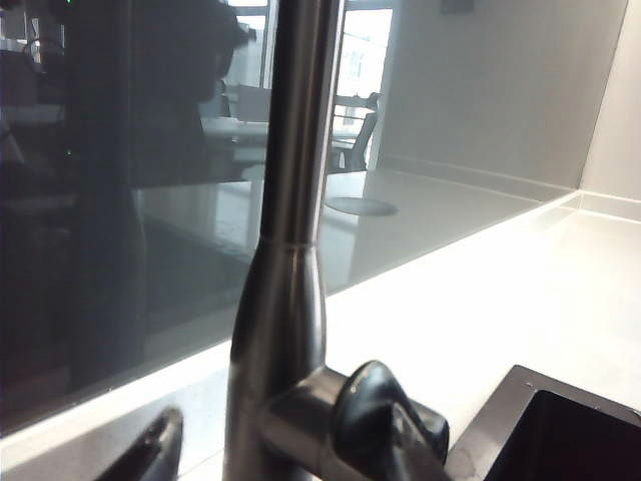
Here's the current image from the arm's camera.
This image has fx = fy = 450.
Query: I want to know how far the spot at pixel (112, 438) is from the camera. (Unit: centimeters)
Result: The spot at pixel (112, 438) has a depth from the camera of 19.8 centimetres.
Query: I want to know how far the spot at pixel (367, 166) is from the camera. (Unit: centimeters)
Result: The spot at pixel (367, 166) has a depth from the camera of 36.7 centimetres.
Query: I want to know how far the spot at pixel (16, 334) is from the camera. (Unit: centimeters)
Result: The spot at pixel (16, 334) has a depth from the camera of 18.2 centimetres.
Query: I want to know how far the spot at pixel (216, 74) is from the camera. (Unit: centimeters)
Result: The spot at pixel (216, 74) has a depth from the camera of 22.7 centimetres.
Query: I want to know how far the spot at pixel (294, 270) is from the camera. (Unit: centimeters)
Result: The spot at pixel (294, 270) has a depth from the camera of 16.7 centimetres.
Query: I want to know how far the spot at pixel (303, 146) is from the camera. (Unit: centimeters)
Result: The spot at pixel (303, 146) has a depth from the camera of 15.7 centimetres.
